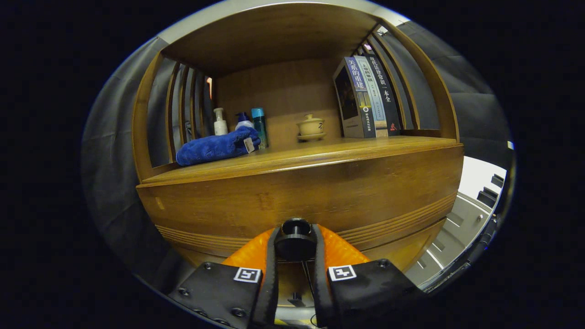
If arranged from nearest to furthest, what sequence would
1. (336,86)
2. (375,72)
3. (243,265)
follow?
(243,265), (375,72), (336,86)

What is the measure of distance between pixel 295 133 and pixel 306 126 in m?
0.106

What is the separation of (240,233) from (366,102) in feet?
1.188

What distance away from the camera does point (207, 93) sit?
0.419 metres

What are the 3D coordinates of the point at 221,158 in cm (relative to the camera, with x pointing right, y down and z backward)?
(-14.6, -2.8, -27.0)

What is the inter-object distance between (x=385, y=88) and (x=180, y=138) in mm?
537

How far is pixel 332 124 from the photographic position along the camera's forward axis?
48.5cm

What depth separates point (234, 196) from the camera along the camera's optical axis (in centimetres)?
13.8

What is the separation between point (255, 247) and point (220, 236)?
83 mm

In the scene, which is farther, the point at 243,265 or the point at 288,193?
the point at 288,193

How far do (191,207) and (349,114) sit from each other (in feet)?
1.356

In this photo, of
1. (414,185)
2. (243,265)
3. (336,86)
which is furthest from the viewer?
(336,86)

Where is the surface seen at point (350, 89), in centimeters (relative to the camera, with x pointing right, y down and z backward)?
(13.3, -22.8, -30.0)

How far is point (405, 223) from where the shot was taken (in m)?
0.135

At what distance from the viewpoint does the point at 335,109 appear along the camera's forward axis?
1.548 ft

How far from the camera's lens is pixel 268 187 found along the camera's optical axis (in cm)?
13.4

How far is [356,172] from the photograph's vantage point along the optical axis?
128 mm

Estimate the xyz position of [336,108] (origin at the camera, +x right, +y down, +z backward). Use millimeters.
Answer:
(142, -251, -470)

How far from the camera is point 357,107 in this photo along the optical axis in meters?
0.295

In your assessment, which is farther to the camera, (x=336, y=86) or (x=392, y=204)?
(x=336, y=86)

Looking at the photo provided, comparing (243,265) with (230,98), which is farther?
(230,98)

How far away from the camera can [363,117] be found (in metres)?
0.288

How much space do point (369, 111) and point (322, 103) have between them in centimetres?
23.2
